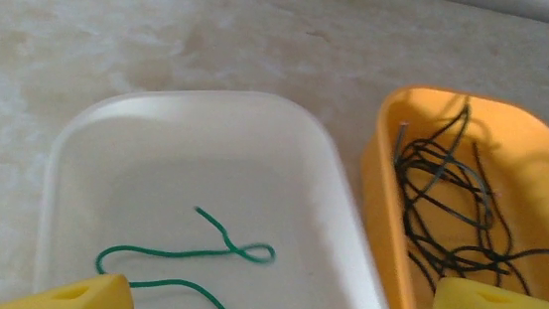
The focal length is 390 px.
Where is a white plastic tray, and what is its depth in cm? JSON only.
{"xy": [148, 156], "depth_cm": 27.5}
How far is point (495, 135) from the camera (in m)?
0.333
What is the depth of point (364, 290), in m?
0.210
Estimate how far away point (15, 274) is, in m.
0.225
